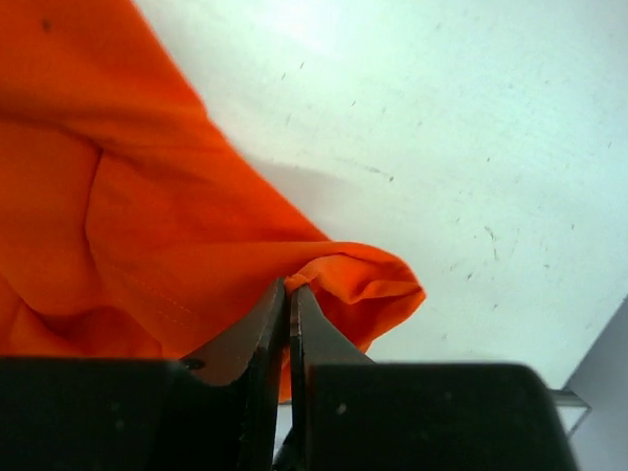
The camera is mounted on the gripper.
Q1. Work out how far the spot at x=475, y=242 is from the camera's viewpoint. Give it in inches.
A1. It's about 11.8in away.

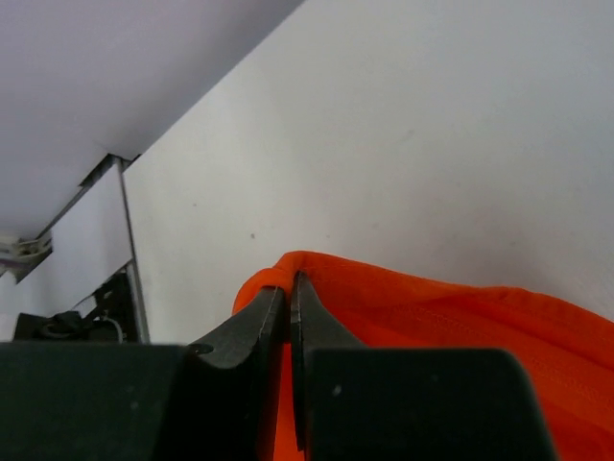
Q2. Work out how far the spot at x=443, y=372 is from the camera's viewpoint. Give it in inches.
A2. It's about 1.2in away.

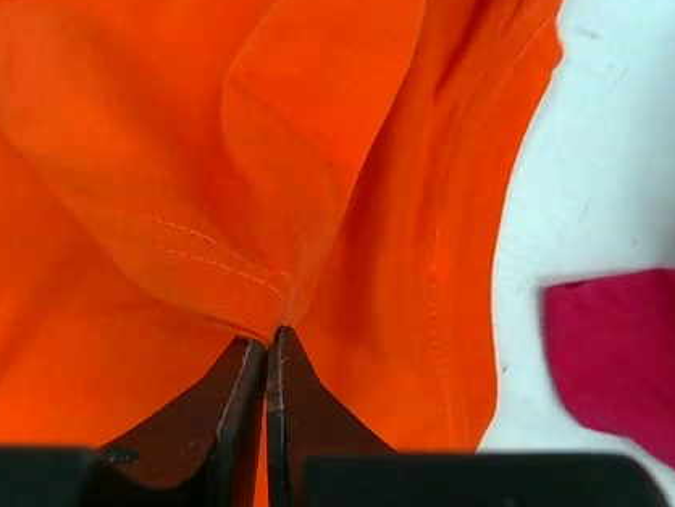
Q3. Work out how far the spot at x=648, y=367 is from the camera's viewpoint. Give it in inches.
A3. It's about 10.2in away.

